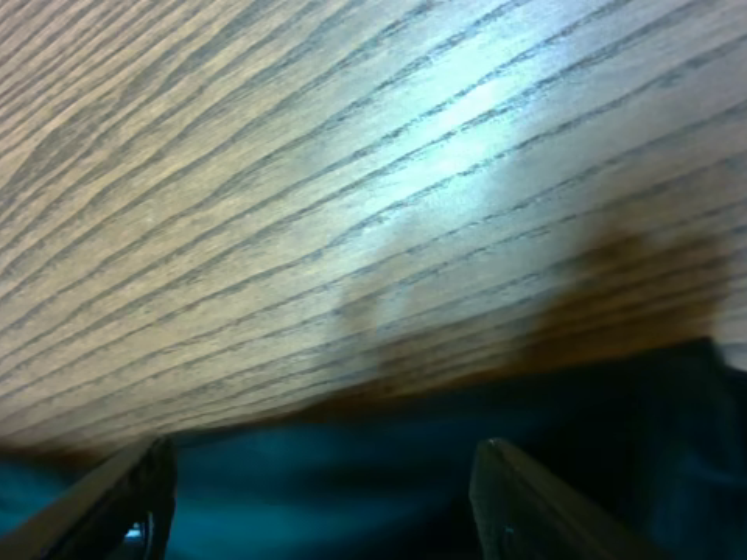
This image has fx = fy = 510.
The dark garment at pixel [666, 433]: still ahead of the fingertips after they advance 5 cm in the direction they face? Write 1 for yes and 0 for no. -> 0
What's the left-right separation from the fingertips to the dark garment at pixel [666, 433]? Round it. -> It comes to 8 cm right.
